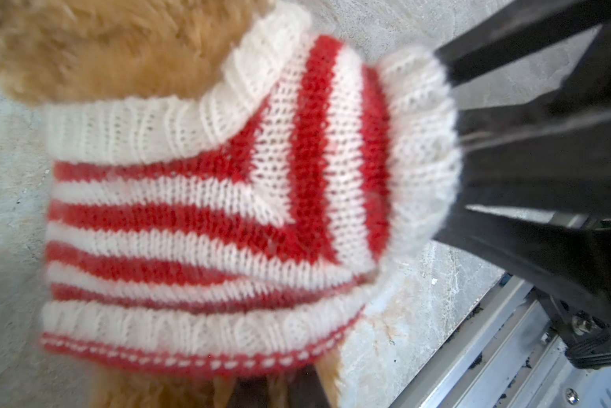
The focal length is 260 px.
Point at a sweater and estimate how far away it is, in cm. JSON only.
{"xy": [233, 205], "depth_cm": 6.0}
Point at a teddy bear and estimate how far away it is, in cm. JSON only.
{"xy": [256, 162], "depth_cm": 5.9}
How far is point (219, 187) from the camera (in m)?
0.061
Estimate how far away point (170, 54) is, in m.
0.062
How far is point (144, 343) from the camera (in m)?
0.070
